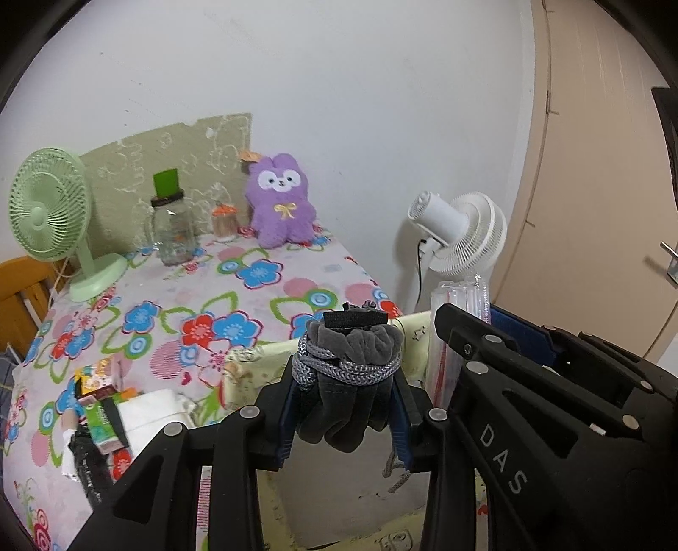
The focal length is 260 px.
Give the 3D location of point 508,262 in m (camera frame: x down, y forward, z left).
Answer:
(-0.156, 1.021, -0.767)

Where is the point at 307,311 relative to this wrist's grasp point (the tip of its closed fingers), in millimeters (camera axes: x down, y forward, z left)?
(-13, 235, 47)

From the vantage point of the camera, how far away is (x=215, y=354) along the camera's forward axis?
288 millimetres

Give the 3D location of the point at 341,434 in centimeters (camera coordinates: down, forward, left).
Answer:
(5.8, 9.9, 0.0)

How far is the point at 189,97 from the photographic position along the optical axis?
0.367 metres

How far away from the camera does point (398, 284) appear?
963mm

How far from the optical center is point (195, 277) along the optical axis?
0.415 meters

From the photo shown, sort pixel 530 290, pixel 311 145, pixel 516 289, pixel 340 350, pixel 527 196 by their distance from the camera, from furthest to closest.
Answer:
pixel 516 289
pixel 530 290
pixel 527 196
pixel 311 145
pixel 340 350

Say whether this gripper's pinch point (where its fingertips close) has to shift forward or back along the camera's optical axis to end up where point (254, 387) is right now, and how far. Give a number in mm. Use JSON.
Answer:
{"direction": "forward", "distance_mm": 59}

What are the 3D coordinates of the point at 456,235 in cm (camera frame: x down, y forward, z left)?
(-16.7, 65.0, -31.2)

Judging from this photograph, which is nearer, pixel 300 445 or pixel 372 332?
pixel 372 332

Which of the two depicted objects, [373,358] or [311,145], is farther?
[311,145]

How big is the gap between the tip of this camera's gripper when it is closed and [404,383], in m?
0.044

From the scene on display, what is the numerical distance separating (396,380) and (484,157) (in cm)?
100.8

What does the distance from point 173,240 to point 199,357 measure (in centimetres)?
27.0

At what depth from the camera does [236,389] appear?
154 millimetres

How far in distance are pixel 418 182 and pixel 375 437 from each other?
74.3 cm

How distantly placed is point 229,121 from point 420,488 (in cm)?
69.2

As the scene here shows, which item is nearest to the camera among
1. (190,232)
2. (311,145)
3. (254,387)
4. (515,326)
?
(515,326)

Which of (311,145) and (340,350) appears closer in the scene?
(340,350)

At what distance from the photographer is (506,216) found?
95.5 cm

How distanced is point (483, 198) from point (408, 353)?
0.606m

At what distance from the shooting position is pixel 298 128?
0.519 meters

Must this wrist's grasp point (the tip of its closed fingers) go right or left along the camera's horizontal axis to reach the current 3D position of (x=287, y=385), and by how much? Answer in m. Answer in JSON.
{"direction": "left", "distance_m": 0.020}

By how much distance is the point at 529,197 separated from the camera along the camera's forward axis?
83.0 cm

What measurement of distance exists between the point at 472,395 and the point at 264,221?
50.1 centimetres

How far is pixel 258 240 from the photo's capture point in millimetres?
508
